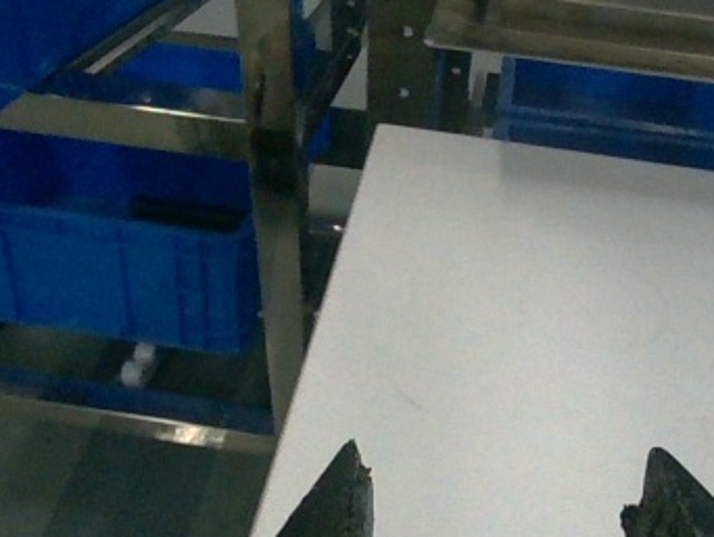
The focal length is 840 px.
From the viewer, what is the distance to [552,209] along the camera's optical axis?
19.00 inches

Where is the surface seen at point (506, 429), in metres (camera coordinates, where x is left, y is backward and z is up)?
(-0.068, -0.373, -0.073)

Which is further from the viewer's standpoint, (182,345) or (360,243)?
(182,345)

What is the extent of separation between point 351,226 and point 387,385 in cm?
11.0

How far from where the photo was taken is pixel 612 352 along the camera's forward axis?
1.332ft

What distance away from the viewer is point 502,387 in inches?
15.37

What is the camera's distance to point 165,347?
3.392ft

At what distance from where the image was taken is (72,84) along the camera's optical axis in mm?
666

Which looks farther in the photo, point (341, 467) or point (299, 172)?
point (299, 172)

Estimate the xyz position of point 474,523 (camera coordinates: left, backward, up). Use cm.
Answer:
(-4.9, -33.9, -10.5)

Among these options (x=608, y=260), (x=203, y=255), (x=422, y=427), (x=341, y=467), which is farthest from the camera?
(x=203, y=255)

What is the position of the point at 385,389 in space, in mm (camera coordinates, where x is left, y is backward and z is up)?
(-14, -389, -57)

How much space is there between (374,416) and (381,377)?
0.075ft

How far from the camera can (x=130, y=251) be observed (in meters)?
0.937

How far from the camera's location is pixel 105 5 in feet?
2.369

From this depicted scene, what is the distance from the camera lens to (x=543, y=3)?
0.437 meters

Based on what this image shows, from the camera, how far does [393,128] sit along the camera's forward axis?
541mm

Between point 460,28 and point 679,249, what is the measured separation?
0.174 meters

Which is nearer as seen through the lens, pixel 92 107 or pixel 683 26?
pixel 683 26

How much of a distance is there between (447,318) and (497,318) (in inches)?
1.01

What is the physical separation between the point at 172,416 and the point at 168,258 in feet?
0.590

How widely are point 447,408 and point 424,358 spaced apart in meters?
0.031

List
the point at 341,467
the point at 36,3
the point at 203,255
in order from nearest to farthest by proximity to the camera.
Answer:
1. the point at 341,467
2. the point at 36,3
3. the point at 203,255
